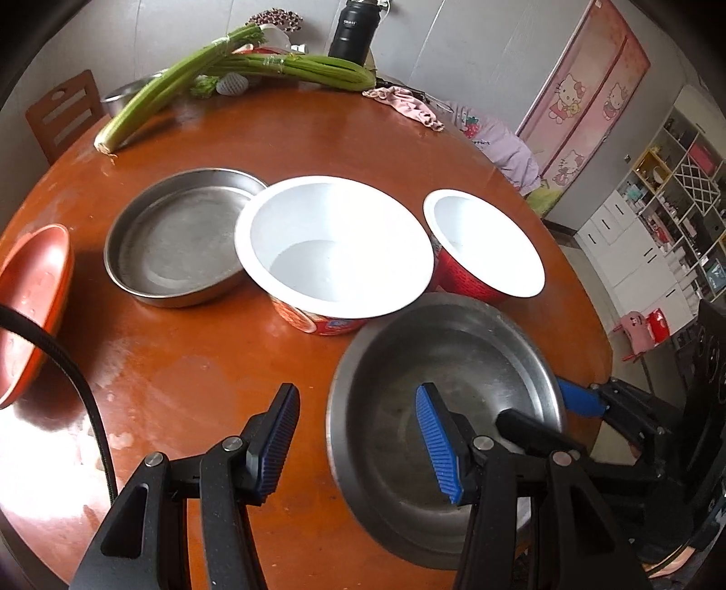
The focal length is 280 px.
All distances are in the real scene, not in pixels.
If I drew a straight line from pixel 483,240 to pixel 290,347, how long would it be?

0.193 m

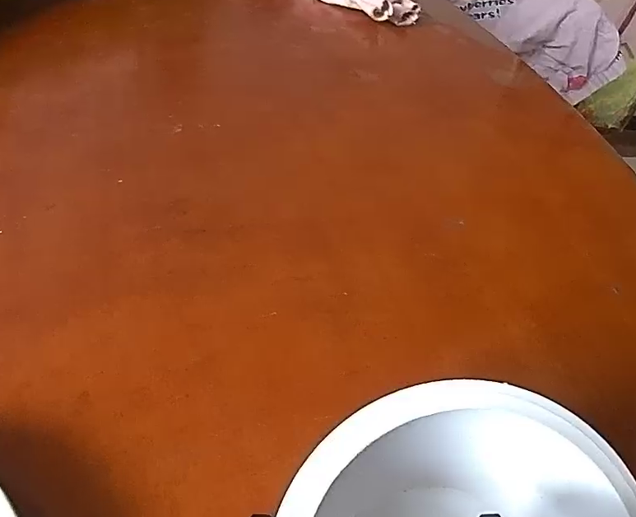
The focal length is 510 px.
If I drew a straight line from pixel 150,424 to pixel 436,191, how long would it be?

0.184 m

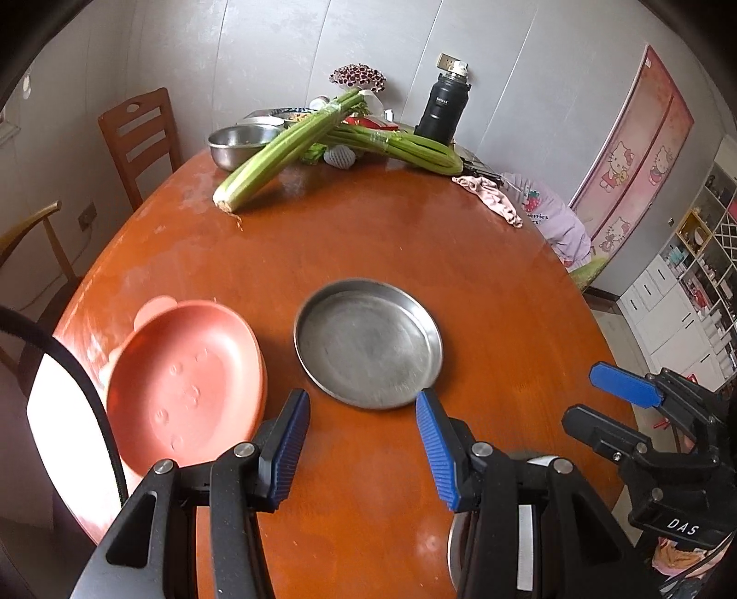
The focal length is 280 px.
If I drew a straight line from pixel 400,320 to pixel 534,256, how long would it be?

0.387 m

